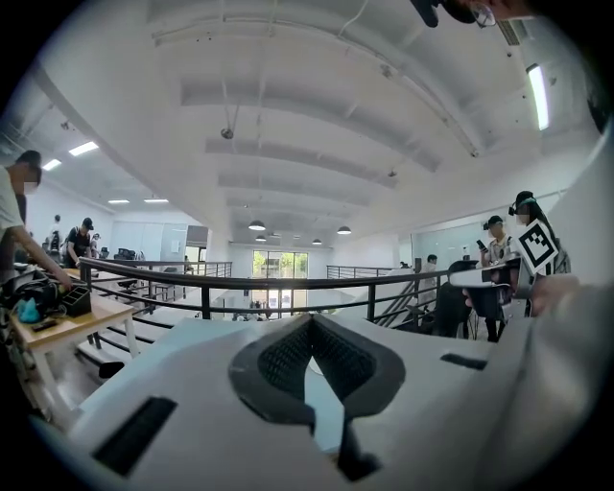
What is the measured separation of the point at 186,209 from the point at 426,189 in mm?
6692

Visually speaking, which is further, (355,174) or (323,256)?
(323,256)

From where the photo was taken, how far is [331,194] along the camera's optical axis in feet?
17.579

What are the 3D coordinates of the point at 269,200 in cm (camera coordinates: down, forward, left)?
(-178.9, 576.2, 162.5)

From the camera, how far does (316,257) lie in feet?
25.329

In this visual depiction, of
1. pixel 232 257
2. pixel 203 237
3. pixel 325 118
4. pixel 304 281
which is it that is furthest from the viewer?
pixel 232 257

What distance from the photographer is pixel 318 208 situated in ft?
21.146

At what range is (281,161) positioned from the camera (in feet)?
12.114

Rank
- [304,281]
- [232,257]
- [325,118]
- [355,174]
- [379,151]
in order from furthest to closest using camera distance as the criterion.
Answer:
[232,257] > [355,174] > [379,151] > [325,118] > [304,281]

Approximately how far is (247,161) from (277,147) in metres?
1.012

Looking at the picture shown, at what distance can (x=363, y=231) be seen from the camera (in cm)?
616.3

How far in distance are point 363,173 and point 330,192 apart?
147.9 centimetres

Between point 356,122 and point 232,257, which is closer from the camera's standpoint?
point 356,122

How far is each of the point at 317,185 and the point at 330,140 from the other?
6.500ft

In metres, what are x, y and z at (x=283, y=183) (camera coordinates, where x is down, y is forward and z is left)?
(-2.093, 4.771, 0.863)

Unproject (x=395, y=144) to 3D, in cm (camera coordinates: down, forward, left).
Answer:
(-227.7, 263.7, -198.1)

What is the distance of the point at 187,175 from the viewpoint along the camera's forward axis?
98.40 inches

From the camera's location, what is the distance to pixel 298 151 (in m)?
3.395

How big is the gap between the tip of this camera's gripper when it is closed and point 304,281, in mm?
1057

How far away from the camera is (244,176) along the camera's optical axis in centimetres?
431.1

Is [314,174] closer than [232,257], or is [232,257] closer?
[314,174]

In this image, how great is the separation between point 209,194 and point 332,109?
4.031 m

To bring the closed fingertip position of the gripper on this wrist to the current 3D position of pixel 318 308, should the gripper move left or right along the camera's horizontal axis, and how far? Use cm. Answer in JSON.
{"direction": "right", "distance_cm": 7.9}

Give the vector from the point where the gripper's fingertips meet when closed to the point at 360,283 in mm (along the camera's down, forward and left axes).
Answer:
(311, 1176, -471)

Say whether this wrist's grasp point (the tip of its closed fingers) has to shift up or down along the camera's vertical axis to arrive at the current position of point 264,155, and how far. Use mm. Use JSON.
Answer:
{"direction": "up", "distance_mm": 2276}

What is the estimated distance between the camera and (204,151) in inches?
111.59

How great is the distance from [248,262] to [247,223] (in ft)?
6.385
